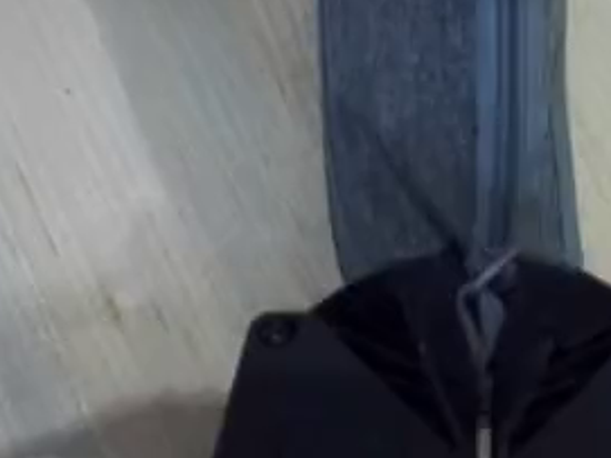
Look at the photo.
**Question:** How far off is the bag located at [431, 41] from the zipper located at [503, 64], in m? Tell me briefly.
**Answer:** Straight-line distance, the zipper located at [503, 64] to the bag located at [431, 41]: 0.02 m.

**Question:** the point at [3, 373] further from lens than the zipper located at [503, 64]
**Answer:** Yep

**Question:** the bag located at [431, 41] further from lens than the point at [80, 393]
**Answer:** Nope

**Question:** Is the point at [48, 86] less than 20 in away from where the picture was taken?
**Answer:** Yep

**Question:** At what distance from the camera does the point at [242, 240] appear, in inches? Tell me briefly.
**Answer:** The depth of the point at [242, 240] is 11 in.

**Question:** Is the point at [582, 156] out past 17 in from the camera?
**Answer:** Nope

